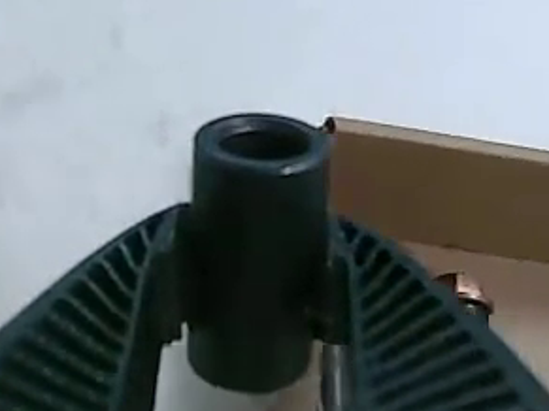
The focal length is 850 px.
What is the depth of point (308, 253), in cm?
13.0
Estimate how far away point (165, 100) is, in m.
0.305
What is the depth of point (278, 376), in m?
0.137
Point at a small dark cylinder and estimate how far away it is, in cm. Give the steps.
Location: (253, 236)
Edges: (185, 253), (324, 255)
Size in pixels = sqrt((324 - 185)^2 + (255 - 253)^2) = 139 px
Real size ≈ 2.2 cm
Depth = focal length * real size / size in pixels = 850 * 2.2 / 139 = 13.5 cm
